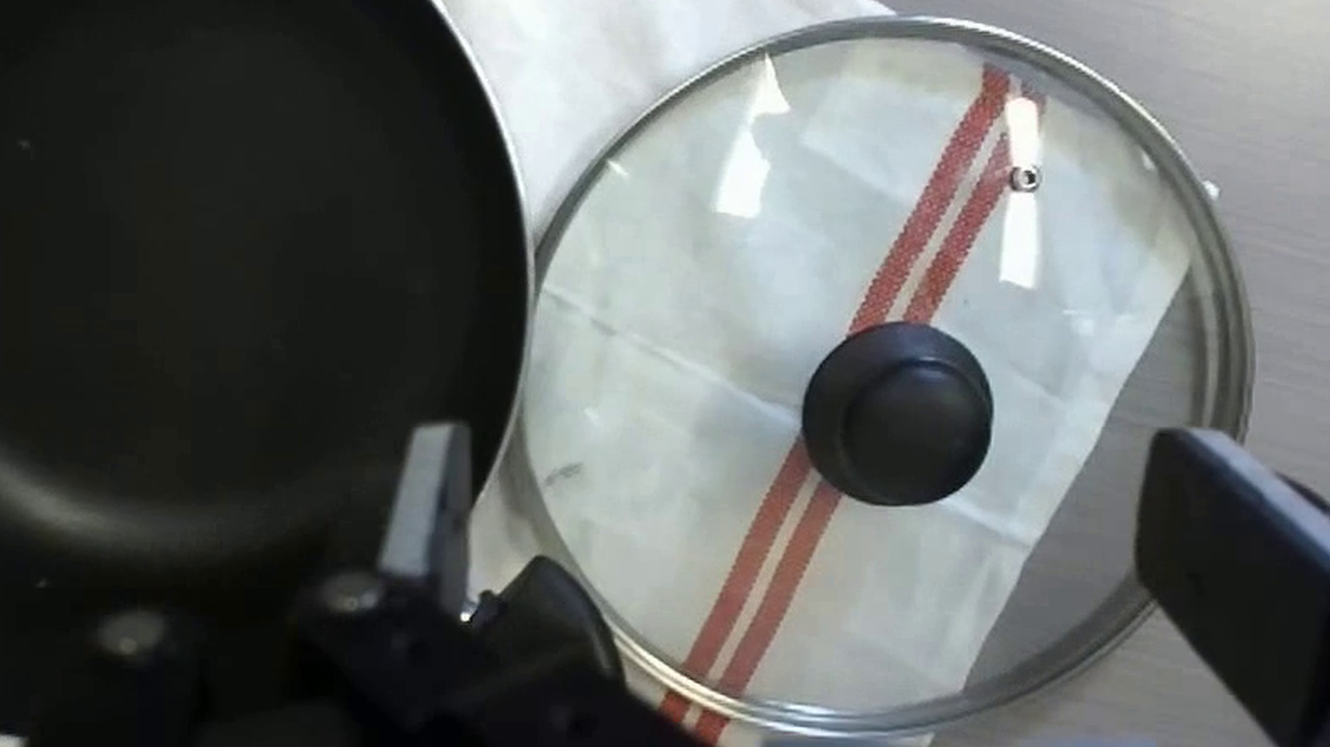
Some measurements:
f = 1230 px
the dark knob at (896, 394)_width = 2.2 inches
